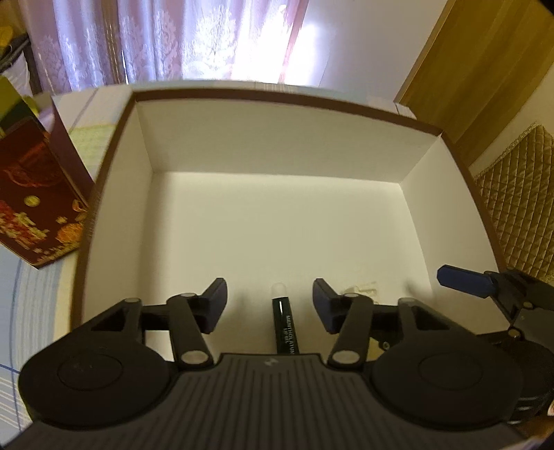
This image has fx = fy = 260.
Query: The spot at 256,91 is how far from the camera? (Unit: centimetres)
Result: 21 centimetres
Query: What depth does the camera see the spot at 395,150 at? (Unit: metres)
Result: 0.27 metres
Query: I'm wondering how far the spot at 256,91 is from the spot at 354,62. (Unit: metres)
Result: 0.60 metres
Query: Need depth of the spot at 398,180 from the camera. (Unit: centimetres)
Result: 32 centimetres
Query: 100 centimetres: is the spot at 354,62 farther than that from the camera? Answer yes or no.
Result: no
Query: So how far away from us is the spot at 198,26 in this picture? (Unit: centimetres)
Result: 93 centimetres
